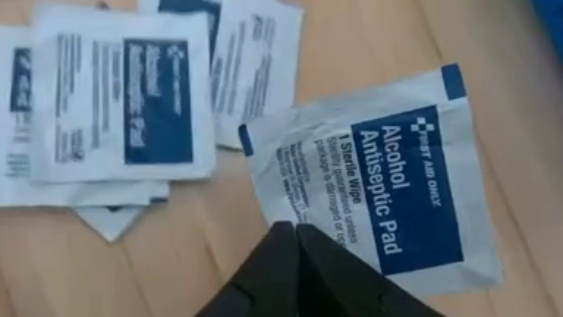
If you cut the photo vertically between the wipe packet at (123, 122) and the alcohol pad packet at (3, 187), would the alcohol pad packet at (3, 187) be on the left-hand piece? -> yes
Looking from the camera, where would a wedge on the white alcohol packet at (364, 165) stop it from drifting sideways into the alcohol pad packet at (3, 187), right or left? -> left
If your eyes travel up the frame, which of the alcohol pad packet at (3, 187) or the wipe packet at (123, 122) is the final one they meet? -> the wipe packet
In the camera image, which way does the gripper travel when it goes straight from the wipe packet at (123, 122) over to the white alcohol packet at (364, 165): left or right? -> right
